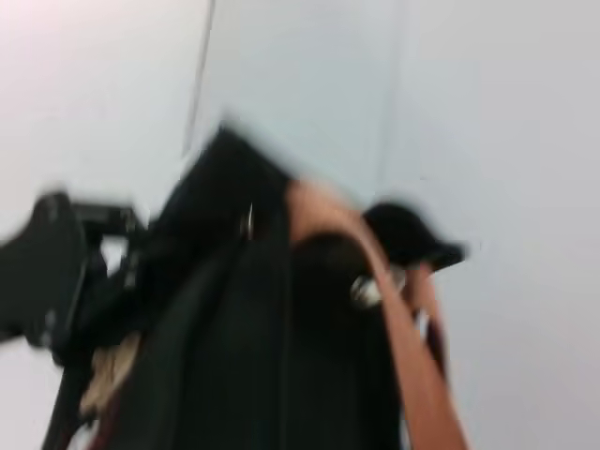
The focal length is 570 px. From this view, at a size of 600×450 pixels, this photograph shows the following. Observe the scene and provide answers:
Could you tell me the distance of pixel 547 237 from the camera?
1.701 ft

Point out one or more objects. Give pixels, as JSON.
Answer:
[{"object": "brown strap", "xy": [412, 367]}, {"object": "blurred bag", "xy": [235, 355]}]

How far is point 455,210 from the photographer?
0.582 m

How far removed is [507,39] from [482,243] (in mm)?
204

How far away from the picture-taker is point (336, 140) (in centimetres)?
70.5

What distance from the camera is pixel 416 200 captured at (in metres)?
0.613

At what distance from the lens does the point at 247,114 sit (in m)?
0.820

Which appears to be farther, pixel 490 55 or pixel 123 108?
pixel 123 108

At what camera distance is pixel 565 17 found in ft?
1.757

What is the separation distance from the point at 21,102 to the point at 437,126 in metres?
0.590

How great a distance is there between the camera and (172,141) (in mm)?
918

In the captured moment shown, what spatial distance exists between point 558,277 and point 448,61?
25.3 cm

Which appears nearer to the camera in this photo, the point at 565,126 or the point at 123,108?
the point at 565,126

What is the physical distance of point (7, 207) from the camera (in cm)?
81.4

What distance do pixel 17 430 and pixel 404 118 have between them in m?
0.655

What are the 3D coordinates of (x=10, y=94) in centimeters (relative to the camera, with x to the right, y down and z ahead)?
(-41.8, -18.7, 81.1)

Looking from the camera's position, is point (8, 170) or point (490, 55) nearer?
point (490, 55)

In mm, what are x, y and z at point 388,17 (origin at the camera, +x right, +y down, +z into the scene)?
(96, -245, 670)
